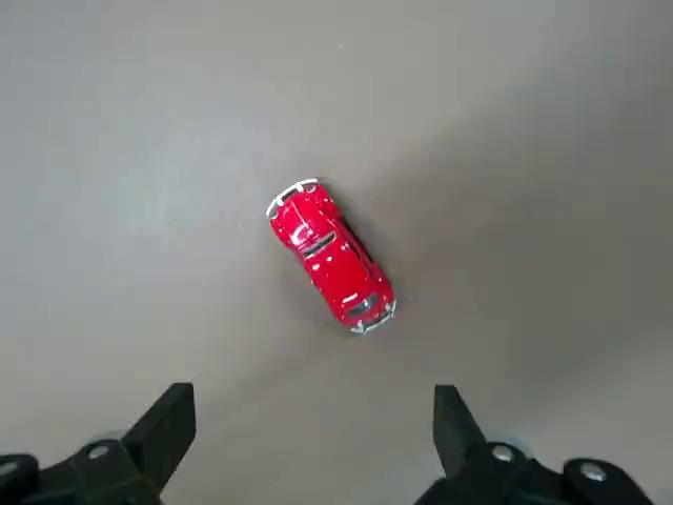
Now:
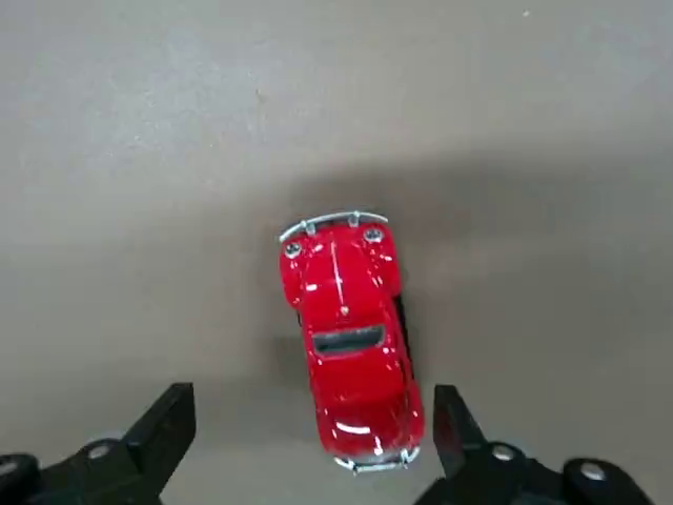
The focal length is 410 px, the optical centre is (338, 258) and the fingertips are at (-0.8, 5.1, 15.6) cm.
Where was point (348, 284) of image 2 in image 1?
[308, 219]
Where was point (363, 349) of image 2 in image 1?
[327, 245]
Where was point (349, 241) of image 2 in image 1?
[302, 199]
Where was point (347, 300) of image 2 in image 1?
[310, 226]
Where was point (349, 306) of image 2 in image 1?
[312, 229]
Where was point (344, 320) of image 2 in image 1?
[313, 237]
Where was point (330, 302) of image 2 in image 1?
[302, 232]
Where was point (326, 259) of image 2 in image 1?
[293, 213]
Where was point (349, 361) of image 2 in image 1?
[322, 253]
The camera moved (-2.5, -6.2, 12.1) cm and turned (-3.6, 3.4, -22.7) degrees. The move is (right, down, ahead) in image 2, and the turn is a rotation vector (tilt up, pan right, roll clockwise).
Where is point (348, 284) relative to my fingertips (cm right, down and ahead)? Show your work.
Match in image 1: (308, 219)
Lens distortion: small
With the camera's turn undone = (308, 219) rotated by (3.6, -3.4, 22.7) degrees = (306, 180)
Parallax in y = 180 - 284 = -104 px
Pixels from centre = 180 - 258 = -78 px
Depth = (focal length * move down - pixels from centre * move ahead) / parallax = (410 * (-6.2) - (-78) * 12.1) / (-104) = (-2542 - (-943.8)) / (-104) = -1598.2 / (-104) = 15.4 cm
Right of the camera = (x - centre x) * depth / focal length = (348 - 338) * 15.4 / 410 = 0.4 cm
Down from the camera = (y - centre y) * depth / focal length = (284 - 258) * 15.4 / 410 = 1.0 cm
Offset = (right, down, depth) - fingertips = (0.4, 1.0, 15.4) - (-0.8, 5.1, 15.6) = (1.2, -4.1, -0.2) cm
Between the fingers? no
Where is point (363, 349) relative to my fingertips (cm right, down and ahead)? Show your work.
Match in image 1: (327, 245)
Lens distortion: small
With the camera's turn undone = (327, 245) rotated by (3.6, -3.4, 22.7) degrees = (314, 212)
Parallax in y = 212 - 349 = -137 px
Pixels from centre = 212 - 258 = -46 px
Depth = (focal length * move down - pixels from centre * move ahead) / parallax = (410 * (-6.2) - (-46) * 12.1) / (-137) = (-2542 - (-556.6)) / (-137) = -1985.4 / (-137) = 14.5 cm
Right of the camera = (x - centre x) * depth / focal length = (363 - 338) * 14.5 / 410 = 0.9 cm
Down from the camera = (y - centre y) * depth / focal length = (349 - 258) * 14.5 / 410 = 3.2 cm
Offset = (right, down, depth) - fingertips = (0.9, 3.2, 14.5) - (-0.8, 5.1, 15.6) = (1.7, -1.9, -1.1) cm
Between the fingers? no
